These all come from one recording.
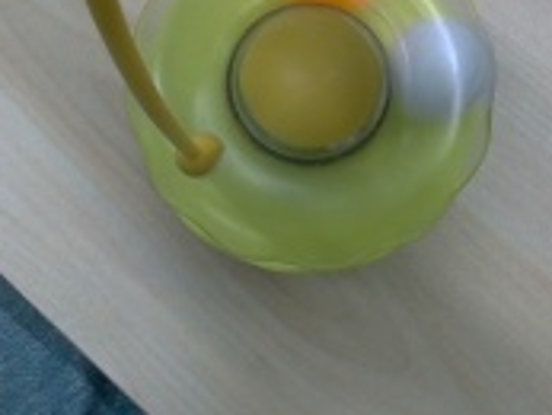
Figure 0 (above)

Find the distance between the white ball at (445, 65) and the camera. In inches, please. 6.2 inches
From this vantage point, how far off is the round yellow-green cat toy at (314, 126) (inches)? 6.1 inches
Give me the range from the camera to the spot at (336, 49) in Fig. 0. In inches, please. 6.1 inches
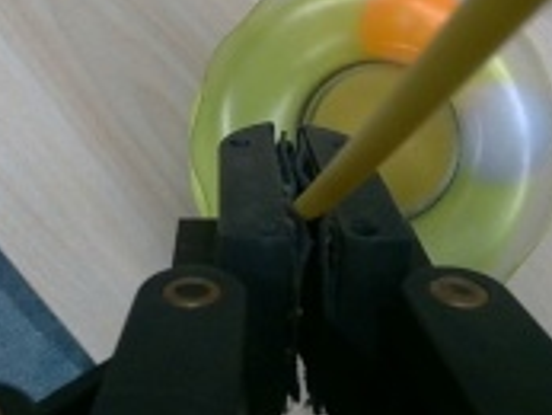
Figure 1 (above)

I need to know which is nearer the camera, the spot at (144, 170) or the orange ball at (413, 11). The orange ball at (413, 11)
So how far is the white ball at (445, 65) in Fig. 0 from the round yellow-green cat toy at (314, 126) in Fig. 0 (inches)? 1.3 inches
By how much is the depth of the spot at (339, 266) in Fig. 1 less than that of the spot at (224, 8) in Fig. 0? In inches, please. 3.0 inches
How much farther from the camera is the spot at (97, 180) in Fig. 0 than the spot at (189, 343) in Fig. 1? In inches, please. 5.6 inches
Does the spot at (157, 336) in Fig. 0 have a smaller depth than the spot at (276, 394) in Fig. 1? No
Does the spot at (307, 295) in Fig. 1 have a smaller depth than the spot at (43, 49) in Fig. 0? Yes
